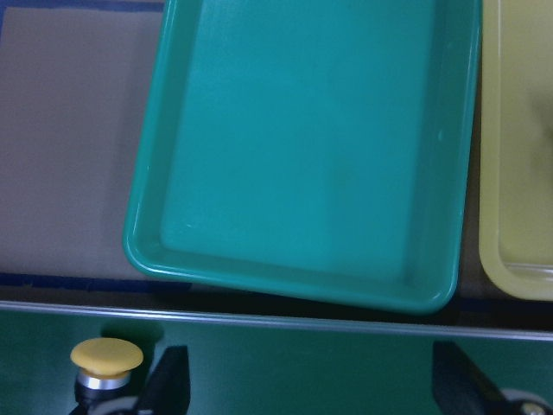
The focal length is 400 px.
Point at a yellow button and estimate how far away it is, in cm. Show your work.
Location: (104, 356)
Endpoints: (70, 357), (143, 357)
Apparent span = 143 − 70 = 73 px
Physical span ≈ 4.4 cm
Distance from the camera = focal length × physical span ÷ apparent span = 400 × 4.4 ÷ 73 = 24.1 cm
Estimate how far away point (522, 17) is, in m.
0.340
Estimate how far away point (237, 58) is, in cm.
33.8
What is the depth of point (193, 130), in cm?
33.2
